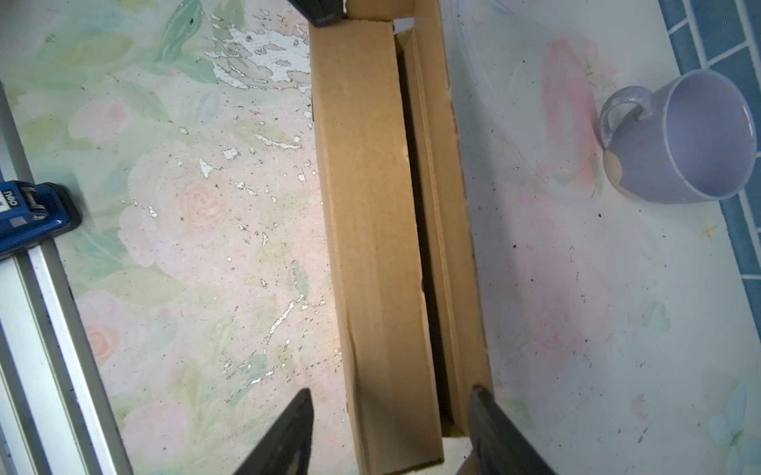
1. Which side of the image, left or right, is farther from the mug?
left
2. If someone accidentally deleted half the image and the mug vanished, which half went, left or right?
right
